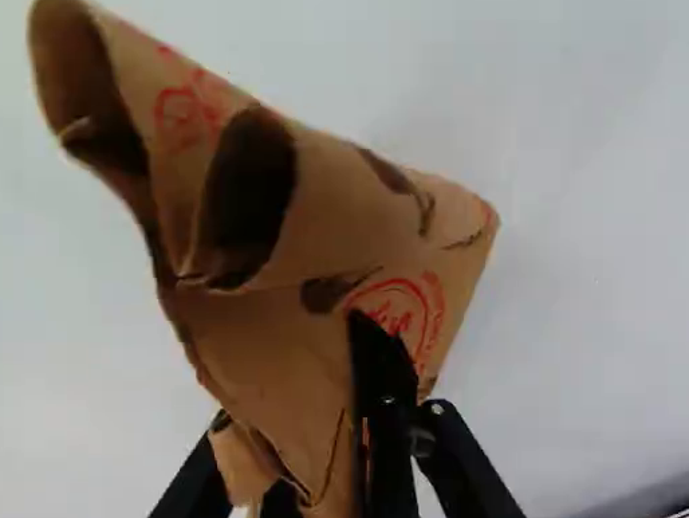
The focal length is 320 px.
I want to know how far the spot at pixel (543, 408) is from the camera. (in cm) Round it. 46 centimeters
As seen in the photo, which lies farther from the camera: the spot at pixel (530, 503) or the spot at pixel (44, 485)? the spot at pixel (44, 485)
Range to the spot at pixel (4, 83) (cm)? Round it. 45 centimeters
Checking: how far is the spot at pixel (213, 8) from the spot at pixel (44, 485) (cm)? Round it. 89 centimeters
How far do you reckon the spot at pixel (543, 408) is from the spot at pixel (626, 74) (cm)? Round it. 44 centimeters
Along the viewing direction, how far away is the spot at pixel (213, 8) (cm)? Round it. 40 centimeters
